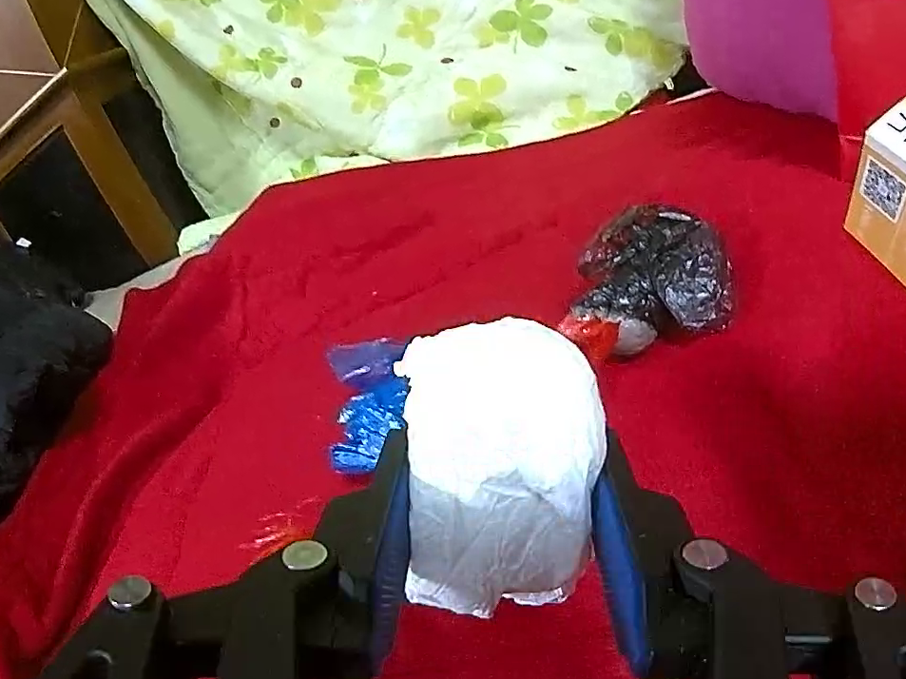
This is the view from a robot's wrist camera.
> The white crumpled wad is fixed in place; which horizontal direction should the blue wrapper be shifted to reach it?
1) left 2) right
2)
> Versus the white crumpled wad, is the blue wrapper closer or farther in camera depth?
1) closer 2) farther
2)
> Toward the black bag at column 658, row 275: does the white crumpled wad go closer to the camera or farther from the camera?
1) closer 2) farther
2)
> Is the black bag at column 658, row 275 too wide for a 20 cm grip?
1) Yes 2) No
2)
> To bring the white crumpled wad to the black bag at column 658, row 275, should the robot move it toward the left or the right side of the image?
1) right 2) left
1)
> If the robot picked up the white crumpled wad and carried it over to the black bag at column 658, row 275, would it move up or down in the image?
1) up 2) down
1)
